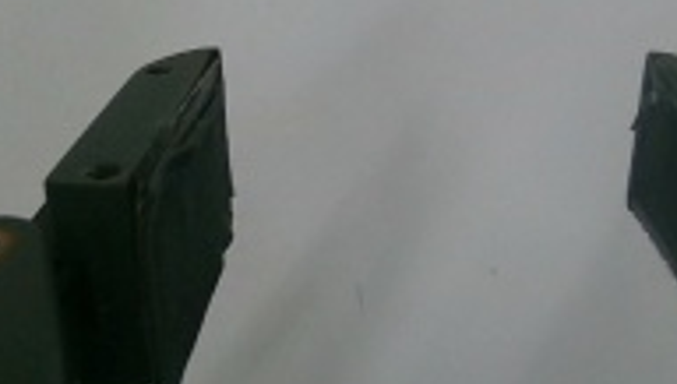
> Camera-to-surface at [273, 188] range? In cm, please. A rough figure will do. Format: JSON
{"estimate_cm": 17}
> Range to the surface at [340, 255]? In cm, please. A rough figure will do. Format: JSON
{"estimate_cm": 17}
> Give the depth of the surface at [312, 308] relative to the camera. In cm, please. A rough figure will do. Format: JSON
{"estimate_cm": 16}
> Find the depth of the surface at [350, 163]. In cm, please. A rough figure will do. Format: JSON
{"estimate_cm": 17}
